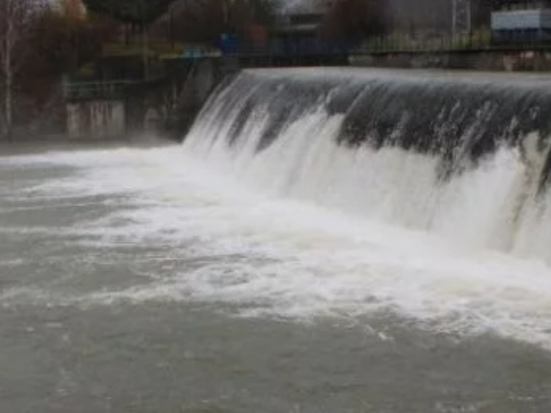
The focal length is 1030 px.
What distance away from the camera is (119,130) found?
35.9m

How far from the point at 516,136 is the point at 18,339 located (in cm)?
786

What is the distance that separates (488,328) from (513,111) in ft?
18.5

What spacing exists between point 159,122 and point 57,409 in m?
27.5

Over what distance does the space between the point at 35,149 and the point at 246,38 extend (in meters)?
16.9

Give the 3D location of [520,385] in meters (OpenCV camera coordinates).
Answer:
(2.09, 1.53, 8.87)

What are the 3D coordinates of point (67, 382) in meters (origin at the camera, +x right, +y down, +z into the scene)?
(-1.86, 1.57, 9.18)

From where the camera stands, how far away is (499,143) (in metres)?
15.1

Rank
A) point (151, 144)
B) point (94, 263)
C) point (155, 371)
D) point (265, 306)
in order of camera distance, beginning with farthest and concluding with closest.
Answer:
point (151, 144) → point (94, 263) → point (265, 306) → point (155, 371)

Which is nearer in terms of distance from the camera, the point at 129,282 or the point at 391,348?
the point at 391,348

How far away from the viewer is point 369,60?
36617 mm

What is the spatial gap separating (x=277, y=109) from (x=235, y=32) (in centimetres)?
2698

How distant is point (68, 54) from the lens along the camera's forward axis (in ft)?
136

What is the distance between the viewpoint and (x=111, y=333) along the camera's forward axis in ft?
34.8

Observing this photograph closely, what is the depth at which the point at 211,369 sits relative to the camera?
31.2 feet

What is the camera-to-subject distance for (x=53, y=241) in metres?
15.6

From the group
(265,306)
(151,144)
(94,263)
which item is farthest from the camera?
(151,144)

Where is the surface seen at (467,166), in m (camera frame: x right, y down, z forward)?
(2.87, -0.59, 15.46)

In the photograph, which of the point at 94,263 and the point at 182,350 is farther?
the point at 94,263

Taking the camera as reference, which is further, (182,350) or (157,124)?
(157,124)

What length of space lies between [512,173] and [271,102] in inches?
431

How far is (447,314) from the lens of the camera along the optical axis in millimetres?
10999

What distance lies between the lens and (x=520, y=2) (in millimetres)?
37993
